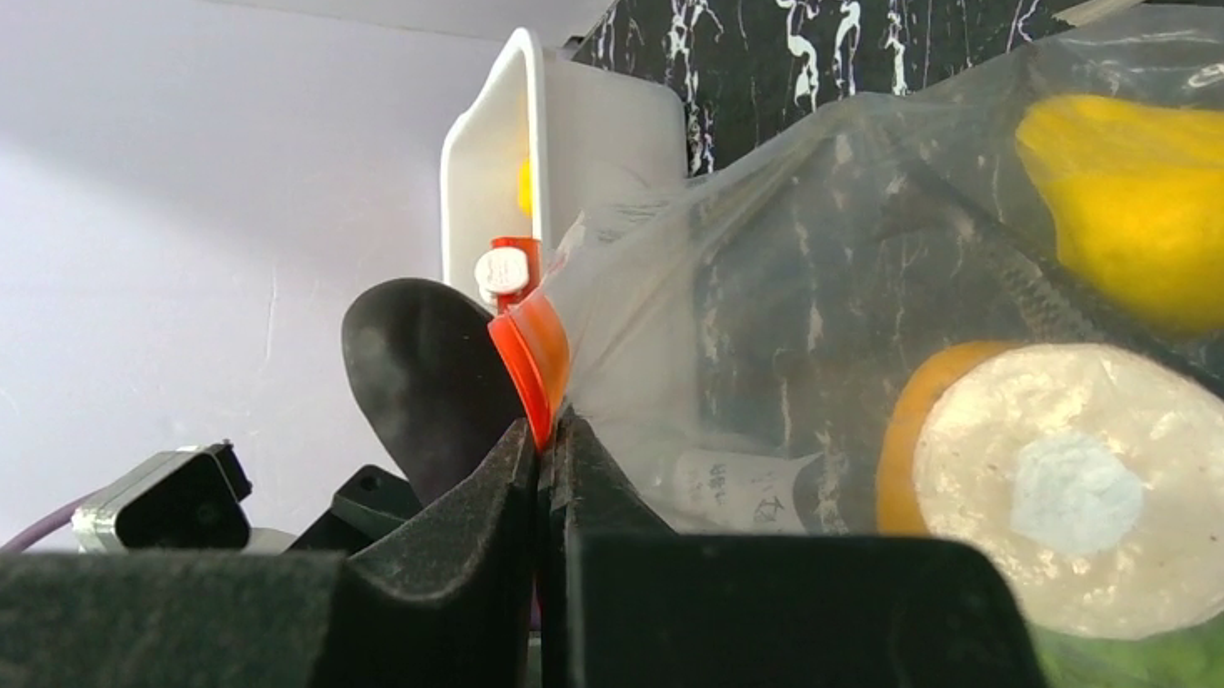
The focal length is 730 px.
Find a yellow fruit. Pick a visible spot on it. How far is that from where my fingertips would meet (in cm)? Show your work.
Where the fingertips would meet: pixel (543, 433), depth ~ 14.9 cm
Yellow fruit: pixel (1159, 179), depth ~ 23.1 cm
Forward = object depth - fingertip depth = 23.1 - 14.9 = 8.2 cm
Right of the fingertips ~ 19.4 cm
Down from the fingertips ~ -7.2 cm
Distance = sqrt(forward**2 + right**2 + down**2) = sqrt(8.2**2 + 19.4**2 + (-7.2)**2) = 22.3 cm
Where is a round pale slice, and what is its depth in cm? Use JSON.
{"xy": [1091, 468], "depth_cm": 20.7}
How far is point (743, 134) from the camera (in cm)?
52.5
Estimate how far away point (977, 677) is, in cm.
3.0
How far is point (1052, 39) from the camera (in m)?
0.309
